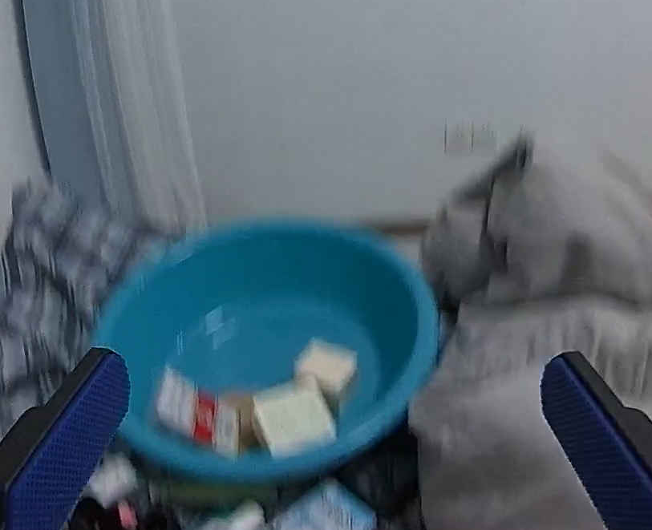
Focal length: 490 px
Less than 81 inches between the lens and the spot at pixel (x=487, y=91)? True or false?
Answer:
true
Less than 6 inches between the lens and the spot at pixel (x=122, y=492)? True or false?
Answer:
false
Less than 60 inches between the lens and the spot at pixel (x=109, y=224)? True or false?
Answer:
true
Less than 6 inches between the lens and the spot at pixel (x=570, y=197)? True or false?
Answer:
false
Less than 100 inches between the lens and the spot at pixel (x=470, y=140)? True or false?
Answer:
true
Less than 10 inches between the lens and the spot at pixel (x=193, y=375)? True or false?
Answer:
false
